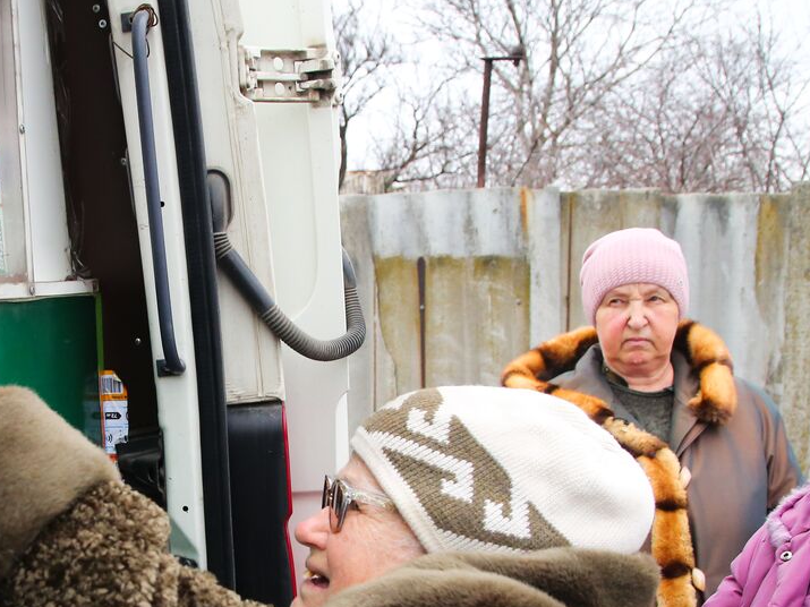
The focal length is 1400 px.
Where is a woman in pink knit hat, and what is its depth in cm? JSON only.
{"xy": [670, 412], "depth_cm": 230.6}
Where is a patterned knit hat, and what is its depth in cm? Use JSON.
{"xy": [503, 472], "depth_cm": 107.7}
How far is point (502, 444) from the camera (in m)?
1.079
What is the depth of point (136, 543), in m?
0.980
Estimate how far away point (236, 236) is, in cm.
199.7
